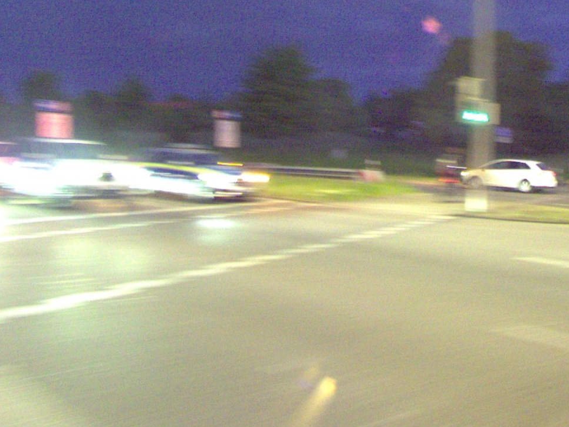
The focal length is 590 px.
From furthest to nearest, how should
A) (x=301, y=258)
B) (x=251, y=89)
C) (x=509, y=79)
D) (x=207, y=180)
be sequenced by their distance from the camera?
(x=251, y=89) → (x=509, y=79) → (x=207, y=180) → (x=301, y=258)

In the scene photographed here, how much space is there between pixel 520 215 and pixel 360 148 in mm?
34514

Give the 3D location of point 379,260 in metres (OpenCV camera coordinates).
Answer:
(1.32, 0.63, 8.05)

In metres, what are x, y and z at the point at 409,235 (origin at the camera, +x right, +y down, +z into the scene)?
(2.32, 0.39, 10.67)

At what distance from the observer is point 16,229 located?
10.8m

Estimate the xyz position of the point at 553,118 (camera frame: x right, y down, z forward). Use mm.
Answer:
(21159, -7089, 43373)

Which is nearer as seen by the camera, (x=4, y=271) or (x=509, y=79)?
(x=4, y=271)

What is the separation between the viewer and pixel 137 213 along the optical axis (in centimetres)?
1372

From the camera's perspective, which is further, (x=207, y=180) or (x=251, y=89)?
(x=251, y=89)

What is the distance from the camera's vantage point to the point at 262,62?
46.4 meters

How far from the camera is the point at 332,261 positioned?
26.4ft

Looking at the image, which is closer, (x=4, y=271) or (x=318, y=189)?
(x=4, y=271)

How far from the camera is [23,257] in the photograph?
805 centimetres

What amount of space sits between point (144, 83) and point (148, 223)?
55.1 meters

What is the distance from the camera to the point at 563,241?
9994 mm

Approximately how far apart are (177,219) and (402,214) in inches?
209

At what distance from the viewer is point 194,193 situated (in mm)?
17082

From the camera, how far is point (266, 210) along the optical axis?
14.7 meters

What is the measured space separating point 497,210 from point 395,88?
119 feet

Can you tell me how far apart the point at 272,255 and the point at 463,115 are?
852 centimetres

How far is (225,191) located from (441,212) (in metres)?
6.00

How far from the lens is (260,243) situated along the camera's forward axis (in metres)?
9.46

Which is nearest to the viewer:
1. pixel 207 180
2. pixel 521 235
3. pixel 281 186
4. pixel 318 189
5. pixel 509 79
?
pixel 521 235
